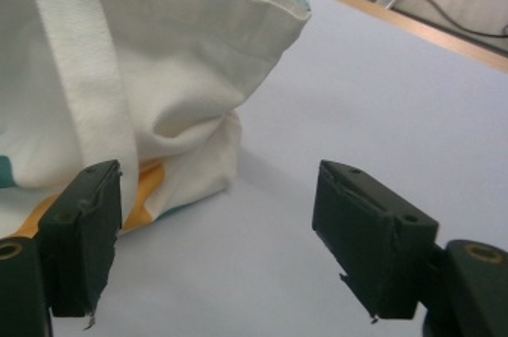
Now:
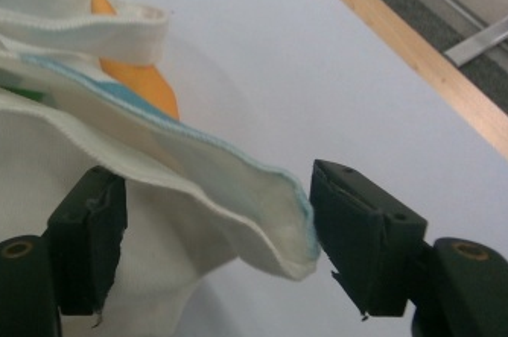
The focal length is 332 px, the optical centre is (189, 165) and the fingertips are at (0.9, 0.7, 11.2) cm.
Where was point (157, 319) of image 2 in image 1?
[223, 165]
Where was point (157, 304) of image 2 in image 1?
[219, 155]
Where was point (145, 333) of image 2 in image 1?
[217, 174]
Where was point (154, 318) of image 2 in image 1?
[221, 163]
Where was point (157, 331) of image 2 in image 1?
[225, 171]
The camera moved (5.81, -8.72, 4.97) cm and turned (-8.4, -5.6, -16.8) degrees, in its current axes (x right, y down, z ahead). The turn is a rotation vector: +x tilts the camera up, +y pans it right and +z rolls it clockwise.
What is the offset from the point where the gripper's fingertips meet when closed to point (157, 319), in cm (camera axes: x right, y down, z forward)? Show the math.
Same point in image 1: (223, 165)
Lens distortion: small
With the camera's turn undone = (223, 165) rotated by (8.4, 5.6, 16.8) degrees = (262, 131)
Parallax in y = 131 - 319 = -188 px
Pixels from centre = 131 - 165 = -34 px
Depth = (focal length * move down - pixels from centre * move ahead) / parallax = (332 * (-8.72) - (-34) * 4.97) / (-188) = (-2895.04 - (-168.98)) / (-188) = -2726.06 / (-188) = 14.5 cm
Right of the camera = (x - centre x) * depth / focal length = (157 - 189) * 14.5 / 332 = -1.4 cm
Down from the camera = (y - centre y) * depth / focal length = (319 - 165) * 14.5 / 332 = 6.7 cm
Offset = (right, down, depth) - fingertips = (-1.4, 6.7, 14.5) - (0.9, 0.7, 11.2) = (-2.3, 6.0, 3.3) cm
Between the fingers? no
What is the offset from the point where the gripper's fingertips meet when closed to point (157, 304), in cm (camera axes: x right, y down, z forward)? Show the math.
Same point in image 1: (219, 155)
Lens distortion: small
With the camera's turn undone = (219, 155) rotated by (8.4, 5.6, 16.8) degrees = (261, 120)
Parallax in y = 120 - 304 = -184 px
Pixels from centre = 120 - 165 = -45 px
Depth = (focal length * move down - pixels from centre * move ahead) / parallax = (332 * (-8.72) - (-45) * 4.97) / (-184) = (-2895.04 - (-223.65)) / (-184) = -2671.39 / (-184) = 14.5 cm
Right of the camera = (x - centre x) * depth / focal length = (157 - 189) * 14.5 / 332 = -1.4 cm
Down from the camera = (y - centre y) * depth / focal length = (304 - 165) * 14.5 / 332 = 6.1 cm
Offset = (right, down, depth) - fingertips = (-1.4, 6.1, 14.5) - (0.9, 0.7, 11.2) = (-2.3, 5.4, 3.3) cm
Between the fingers? no
